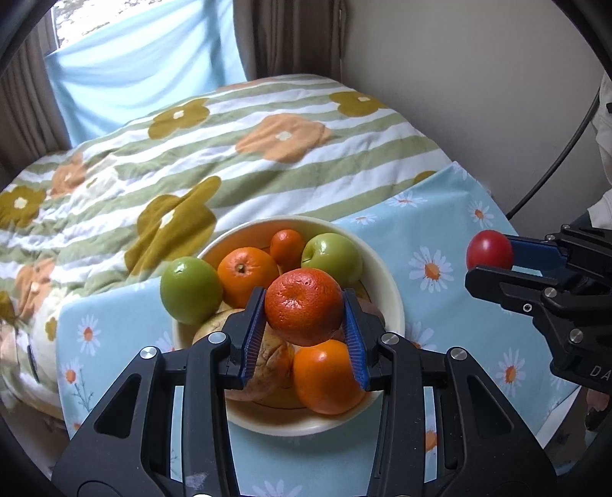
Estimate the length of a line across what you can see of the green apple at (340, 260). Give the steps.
Actual span ≈ 5.5 cm
Edge pixels: (306, 243), (362, 271)
Apparent span = √((362 - 306)² + (271 - 243)²) = 63 px
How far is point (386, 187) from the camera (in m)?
0.551
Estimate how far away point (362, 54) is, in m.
0.914
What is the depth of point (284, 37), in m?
0.927
